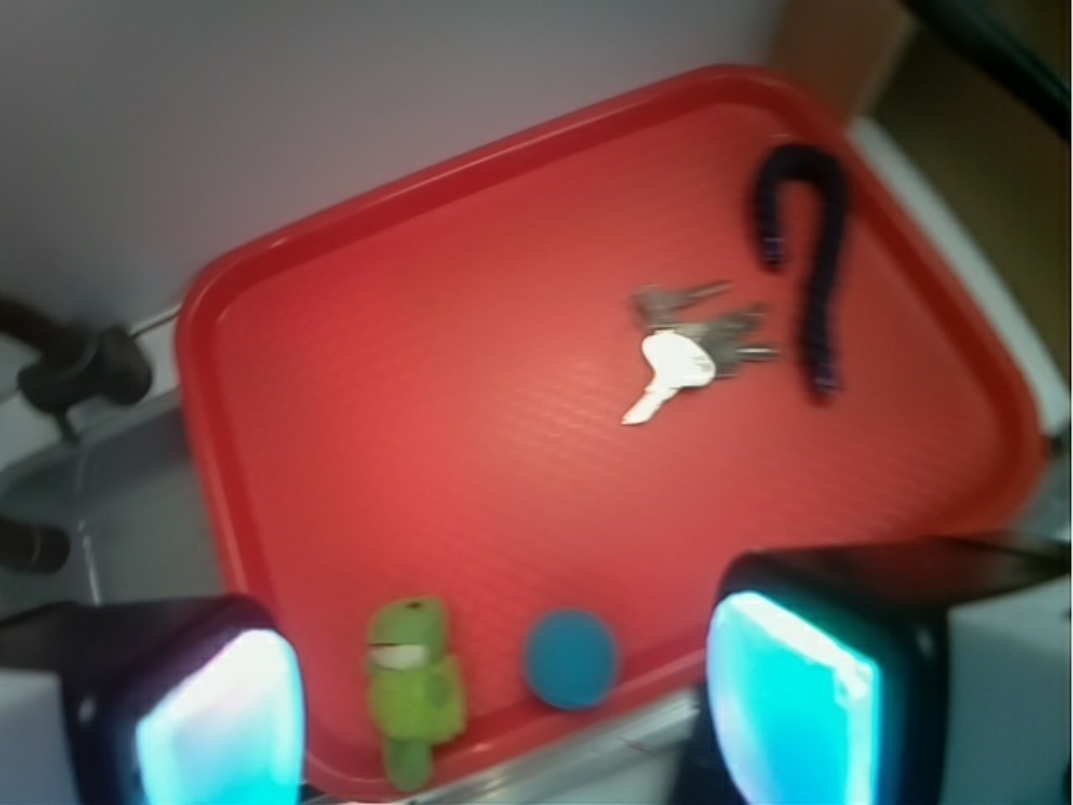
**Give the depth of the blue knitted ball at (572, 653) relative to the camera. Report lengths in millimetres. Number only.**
236

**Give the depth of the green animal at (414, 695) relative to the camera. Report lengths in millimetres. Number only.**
225

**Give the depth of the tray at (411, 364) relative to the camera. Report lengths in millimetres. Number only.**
309

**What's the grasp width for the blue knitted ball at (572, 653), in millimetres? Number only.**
40

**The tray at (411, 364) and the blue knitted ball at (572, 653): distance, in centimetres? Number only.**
17.0

